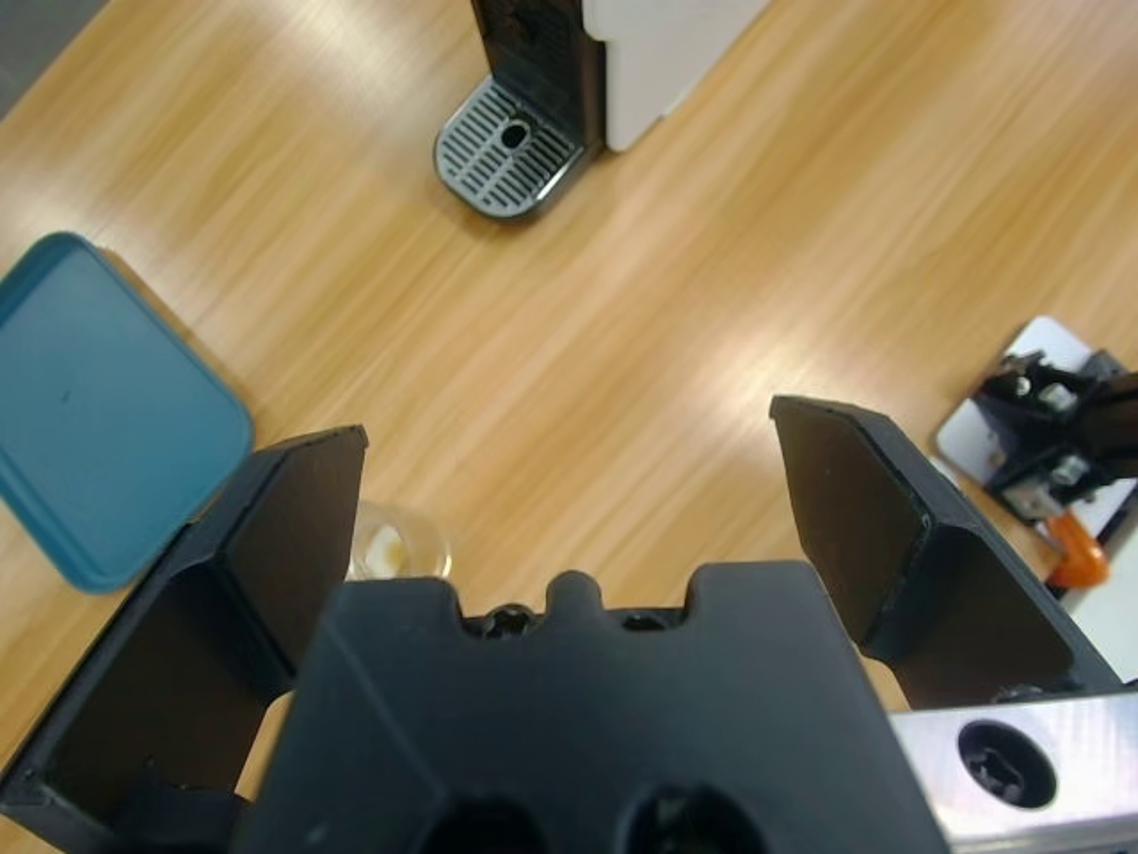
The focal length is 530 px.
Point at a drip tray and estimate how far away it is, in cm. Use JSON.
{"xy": [504, 159], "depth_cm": 33.8}
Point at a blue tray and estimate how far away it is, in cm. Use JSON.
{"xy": [125, 431], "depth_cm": 36.6}
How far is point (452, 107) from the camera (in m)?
0.37
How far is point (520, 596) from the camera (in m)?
0.34
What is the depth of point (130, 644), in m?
0.06
